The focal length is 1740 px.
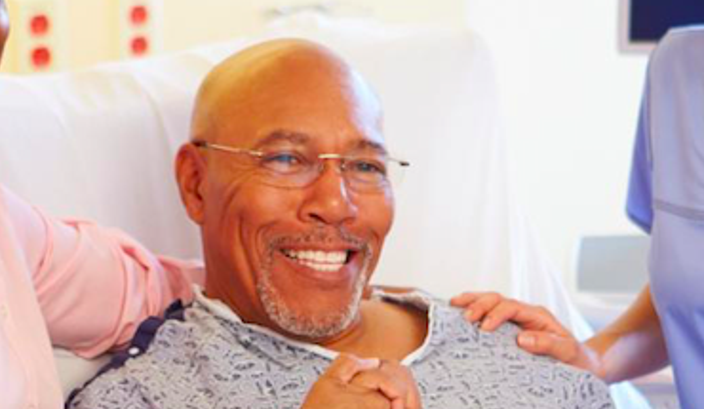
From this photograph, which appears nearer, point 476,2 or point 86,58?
point 86,58

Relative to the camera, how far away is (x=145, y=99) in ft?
7.69

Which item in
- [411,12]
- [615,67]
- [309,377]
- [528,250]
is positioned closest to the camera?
[309,377]

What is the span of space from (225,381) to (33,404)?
245 mm

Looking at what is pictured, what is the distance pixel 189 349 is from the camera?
2.03 meters

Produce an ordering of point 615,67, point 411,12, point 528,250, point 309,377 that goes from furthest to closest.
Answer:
1. point 615,67
2. point 411,12
3. point 528,250
4. point 309,377

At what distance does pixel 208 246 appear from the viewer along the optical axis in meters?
2.15

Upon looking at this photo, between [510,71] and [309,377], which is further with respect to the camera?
[510,71]

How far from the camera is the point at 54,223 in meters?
2.06

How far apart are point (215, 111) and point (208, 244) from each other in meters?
0.16

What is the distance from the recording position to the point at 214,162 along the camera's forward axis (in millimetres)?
2113

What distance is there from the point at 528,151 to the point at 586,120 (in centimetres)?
16

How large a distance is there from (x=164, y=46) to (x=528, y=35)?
44.4 inches

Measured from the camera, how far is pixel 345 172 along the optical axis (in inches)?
82.4

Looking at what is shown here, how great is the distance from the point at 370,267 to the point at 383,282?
0.42m

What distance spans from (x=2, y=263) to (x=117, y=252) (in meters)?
0.26

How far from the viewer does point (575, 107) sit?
3.94 m

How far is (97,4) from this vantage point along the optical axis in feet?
9.43

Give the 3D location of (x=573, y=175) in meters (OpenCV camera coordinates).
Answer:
(0.51, -0.07, 3.96)

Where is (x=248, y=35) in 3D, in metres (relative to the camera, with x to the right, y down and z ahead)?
(-0.18, -0.30, 3.09)

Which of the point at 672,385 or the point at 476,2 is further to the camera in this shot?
the point at 476,2

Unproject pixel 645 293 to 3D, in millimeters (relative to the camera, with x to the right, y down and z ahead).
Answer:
(408, 124, 2401)

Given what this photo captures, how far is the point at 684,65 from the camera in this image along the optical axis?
2265 millimetres
